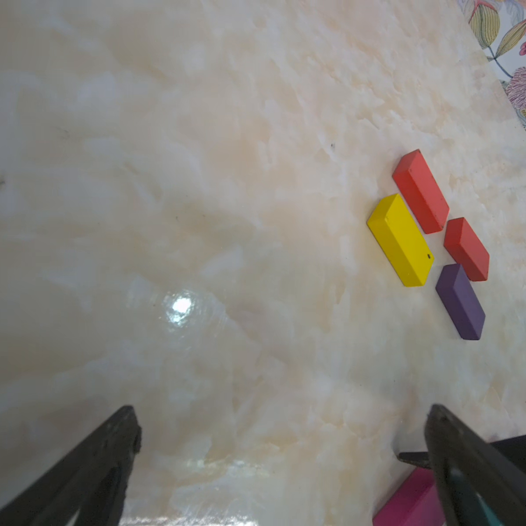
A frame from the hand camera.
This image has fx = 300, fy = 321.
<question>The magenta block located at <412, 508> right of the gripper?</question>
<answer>yes</answer>
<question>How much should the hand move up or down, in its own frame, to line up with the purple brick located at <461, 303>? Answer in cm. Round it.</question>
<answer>6 cm down</answer>
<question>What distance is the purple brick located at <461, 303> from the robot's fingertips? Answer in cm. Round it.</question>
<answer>21 cm</answer>
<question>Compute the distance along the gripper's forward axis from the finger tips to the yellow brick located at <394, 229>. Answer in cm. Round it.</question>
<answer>13 cm</answer>
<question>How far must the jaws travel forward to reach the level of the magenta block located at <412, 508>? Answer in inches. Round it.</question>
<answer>1 in</answer>
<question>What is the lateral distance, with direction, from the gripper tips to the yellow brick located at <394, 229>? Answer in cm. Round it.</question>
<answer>8 cm to the right</answer>
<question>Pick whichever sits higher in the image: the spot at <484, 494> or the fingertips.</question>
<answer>the fingertips</answer>
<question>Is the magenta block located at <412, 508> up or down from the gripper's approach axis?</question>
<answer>down</answer>
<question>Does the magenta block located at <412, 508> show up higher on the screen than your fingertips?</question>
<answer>no</answer>
